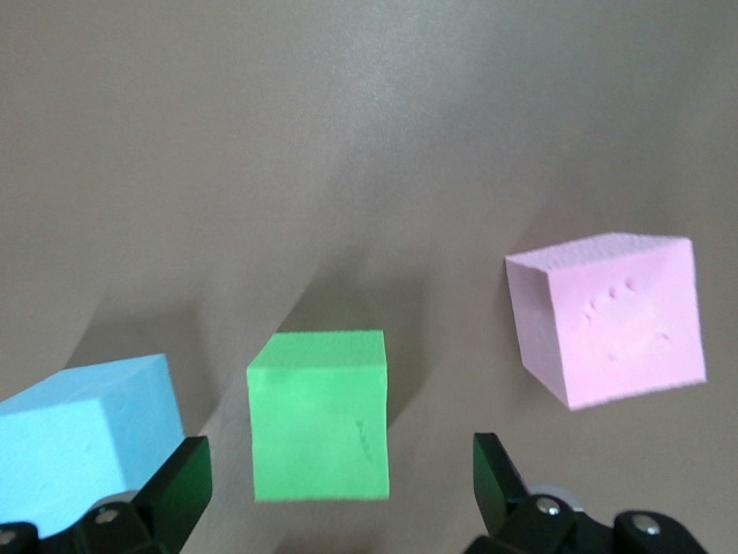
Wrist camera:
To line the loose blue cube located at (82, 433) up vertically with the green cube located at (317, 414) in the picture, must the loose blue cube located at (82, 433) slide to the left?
No.
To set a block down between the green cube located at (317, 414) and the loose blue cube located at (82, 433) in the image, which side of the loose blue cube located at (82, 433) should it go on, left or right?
Right.
